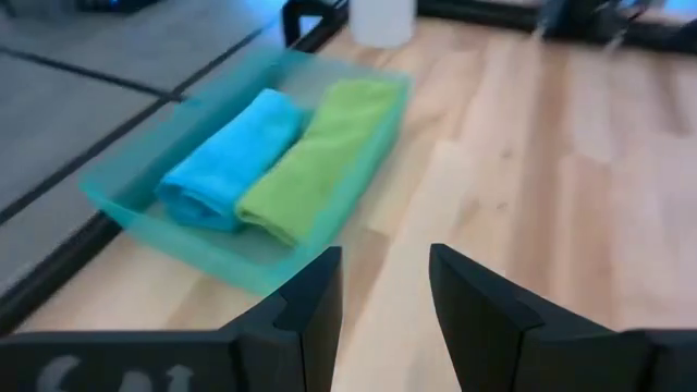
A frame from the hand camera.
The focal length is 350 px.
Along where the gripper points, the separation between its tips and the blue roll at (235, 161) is 20.9 cm.
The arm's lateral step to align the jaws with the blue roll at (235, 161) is 11.4 cm to the left.
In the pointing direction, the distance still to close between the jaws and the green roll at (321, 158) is 21.2 cm.
